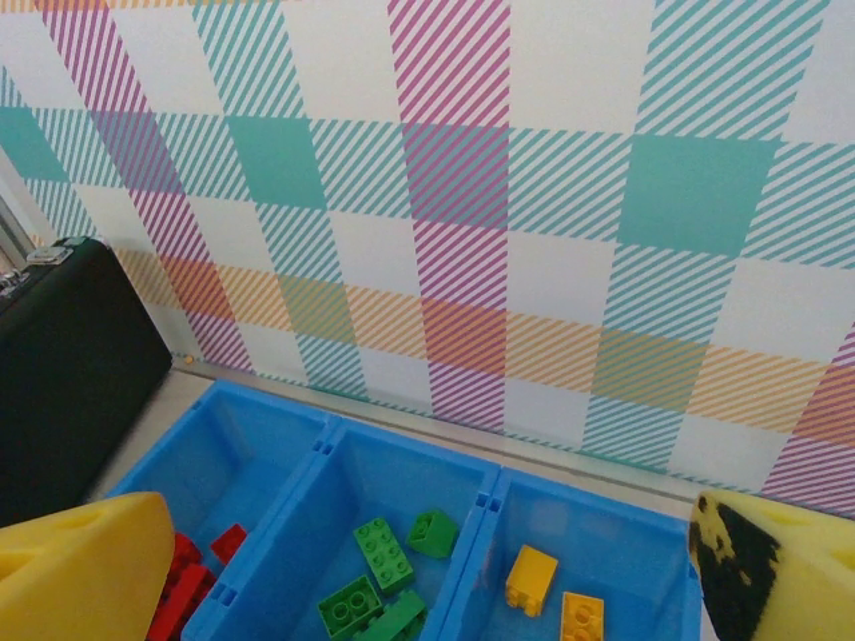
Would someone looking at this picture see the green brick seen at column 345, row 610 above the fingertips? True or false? False.
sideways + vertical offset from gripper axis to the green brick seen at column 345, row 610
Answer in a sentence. The alignment correction needed for the green brick seen at column 345, row 610 in the end effector's frame is 3 in left and 14 in down.
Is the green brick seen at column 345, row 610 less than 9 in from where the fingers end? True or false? False
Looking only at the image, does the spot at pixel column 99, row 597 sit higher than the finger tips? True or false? False.
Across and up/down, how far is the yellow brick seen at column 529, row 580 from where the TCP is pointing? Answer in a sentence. Move 3 in right and 12 in down to align with the yellow brick seen at column 529, row 580.
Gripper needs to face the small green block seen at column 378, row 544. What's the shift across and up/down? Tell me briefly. 2 in left and 13 in down, then it's aligned.
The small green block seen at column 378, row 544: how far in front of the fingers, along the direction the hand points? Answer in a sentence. The small green block seen at column 378, row 544 is 11 in ahead.
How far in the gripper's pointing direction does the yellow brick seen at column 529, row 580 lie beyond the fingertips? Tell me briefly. Approximately 9 in.
